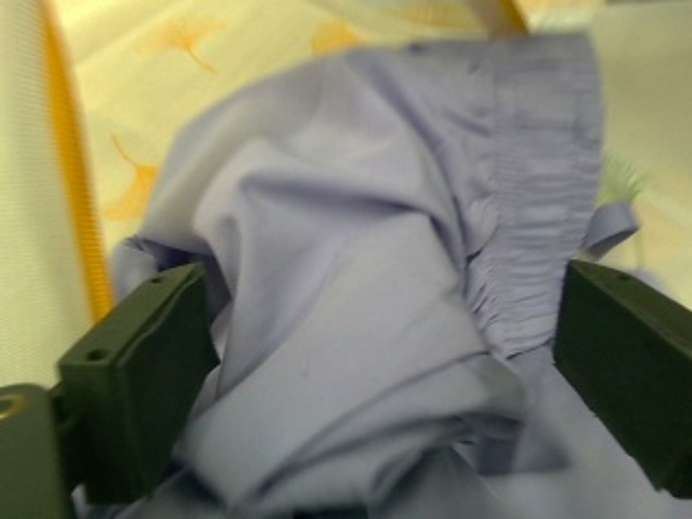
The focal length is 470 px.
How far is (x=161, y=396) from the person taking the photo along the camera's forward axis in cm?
7.3

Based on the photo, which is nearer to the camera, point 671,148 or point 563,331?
point 563,331

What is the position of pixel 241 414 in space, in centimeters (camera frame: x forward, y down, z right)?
(8.8, 2.9, -2.0)

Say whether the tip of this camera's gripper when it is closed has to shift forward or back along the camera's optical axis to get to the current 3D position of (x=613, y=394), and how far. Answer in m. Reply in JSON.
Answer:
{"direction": "back", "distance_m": 0.034}

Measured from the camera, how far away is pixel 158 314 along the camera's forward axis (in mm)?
76

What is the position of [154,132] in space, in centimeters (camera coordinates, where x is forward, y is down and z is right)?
(23.8, -6.5, -9.8)

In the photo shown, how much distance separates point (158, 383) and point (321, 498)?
0.116ft

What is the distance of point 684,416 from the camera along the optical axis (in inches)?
2.56

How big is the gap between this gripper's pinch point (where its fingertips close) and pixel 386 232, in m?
0.02

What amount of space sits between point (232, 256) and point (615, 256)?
6.70 inches

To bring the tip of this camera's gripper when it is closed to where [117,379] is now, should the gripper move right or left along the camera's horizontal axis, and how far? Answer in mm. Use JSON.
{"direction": "left", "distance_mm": 38}

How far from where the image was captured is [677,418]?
0.217ft

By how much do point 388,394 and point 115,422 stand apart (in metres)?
0.05

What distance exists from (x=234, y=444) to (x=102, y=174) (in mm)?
183

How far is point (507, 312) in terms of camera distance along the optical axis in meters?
0.15

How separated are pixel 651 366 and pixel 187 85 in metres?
0.26

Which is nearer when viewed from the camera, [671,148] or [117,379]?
[117,379]

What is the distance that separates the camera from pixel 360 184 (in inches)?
4.40

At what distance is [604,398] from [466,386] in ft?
0.08

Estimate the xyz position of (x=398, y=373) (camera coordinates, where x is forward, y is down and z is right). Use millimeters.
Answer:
(89, 21, 10)

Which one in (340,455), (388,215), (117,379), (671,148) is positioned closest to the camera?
(117,379)

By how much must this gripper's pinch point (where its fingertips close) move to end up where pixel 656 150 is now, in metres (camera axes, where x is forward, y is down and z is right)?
(0.123, -0.062, 0.148)

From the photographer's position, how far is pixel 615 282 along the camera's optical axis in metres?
0.09

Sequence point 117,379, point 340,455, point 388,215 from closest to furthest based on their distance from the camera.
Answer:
point 117,379, point 340,455, point 388,215

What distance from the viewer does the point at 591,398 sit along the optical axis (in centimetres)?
8.5

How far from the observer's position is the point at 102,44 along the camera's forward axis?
0.28m

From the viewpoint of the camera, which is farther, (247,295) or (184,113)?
(184,113)
